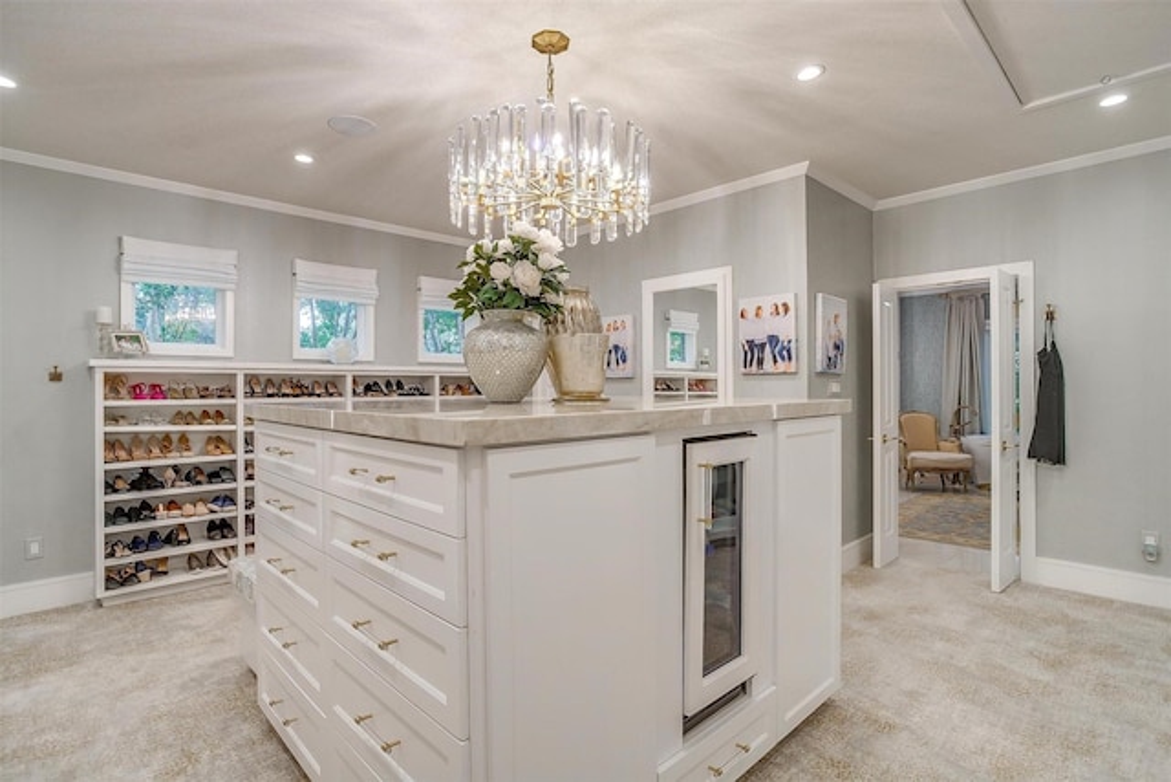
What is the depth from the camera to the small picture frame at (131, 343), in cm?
384.9
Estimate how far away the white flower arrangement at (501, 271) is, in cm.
168.5
